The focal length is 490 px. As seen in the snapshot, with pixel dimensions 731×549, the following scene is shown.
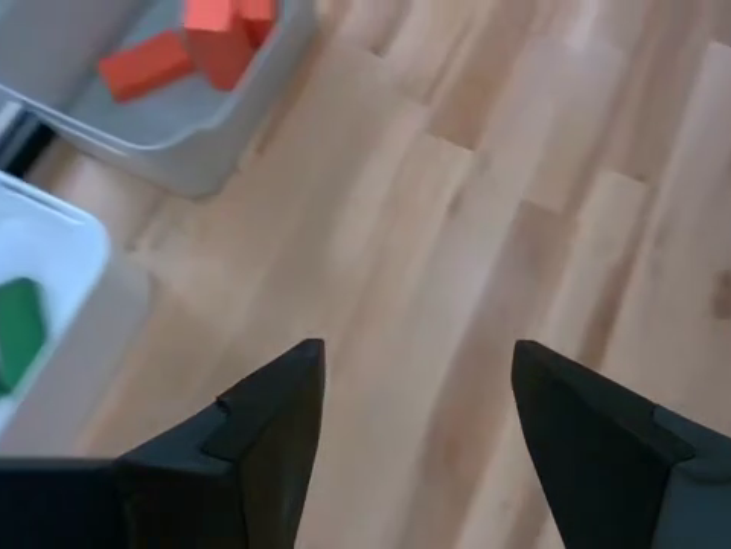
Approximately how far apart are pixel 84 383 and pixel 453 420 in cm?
21.5

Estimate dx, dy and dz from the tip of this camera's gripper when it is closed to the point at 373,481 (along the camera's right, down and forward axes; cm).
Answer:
(-0.9, 10.2, 18.1)

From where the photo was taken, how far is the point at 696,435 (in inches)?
2.55

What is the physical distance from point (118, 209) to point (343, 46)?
0.202 m

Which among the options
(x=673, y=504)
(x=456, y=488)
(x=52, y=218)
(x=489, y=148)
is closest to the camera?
(x=673, y=504)

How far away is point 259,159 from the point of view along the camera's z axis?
350 millimetres

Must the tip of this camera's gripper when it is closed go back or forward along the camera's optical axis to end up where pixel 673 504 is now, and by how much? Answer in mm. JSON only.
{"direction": "back", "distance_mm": 50}

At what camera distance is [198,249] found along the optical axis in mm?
331

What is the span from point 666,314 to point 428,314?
158mm

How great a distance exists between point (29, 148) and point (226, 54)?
15.1cm

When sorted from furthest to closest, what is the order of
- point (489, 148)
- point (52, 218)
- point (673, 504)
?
point (489, 148) → point (52, 218) → point (673, 504)

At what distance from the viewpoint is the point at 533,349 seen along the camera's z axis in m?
0.099

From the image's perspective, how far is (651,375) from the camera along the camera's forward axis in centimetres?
30.6

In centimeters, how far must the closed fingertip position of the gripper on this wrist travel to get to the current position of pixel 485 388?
21.1

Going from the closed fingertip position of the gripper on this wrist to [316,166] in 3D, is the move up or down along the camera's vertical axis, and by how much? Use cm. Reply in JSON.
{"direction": "up", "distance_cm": 9.5}

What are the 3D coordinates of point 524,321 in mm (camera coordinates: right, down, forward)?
(104, 30, 317)

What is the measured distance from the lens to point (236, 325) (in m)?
0.316

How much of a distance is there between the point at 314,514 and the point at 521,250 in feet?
0.691

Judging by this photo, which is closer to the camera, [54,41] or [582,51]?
[54,41]

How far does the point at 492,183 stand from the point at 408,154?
0.062 m

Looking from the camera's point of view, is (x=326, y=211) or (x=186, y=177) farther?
(x=326, y=211)

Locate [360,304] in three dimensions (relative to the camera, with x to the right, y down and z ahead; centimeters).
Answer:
(-0.3, 1.9, 32.0)

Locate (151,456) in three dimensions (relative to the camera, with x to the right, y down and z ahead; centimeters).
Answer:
(-2.5, 2.1, 5.8)

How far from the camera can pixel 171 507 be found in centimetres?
4.0

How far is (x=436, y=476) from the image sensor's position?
0.291 m

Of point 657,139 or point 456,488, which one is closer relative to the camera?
point 456,488

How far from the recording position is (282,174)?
34.6cm
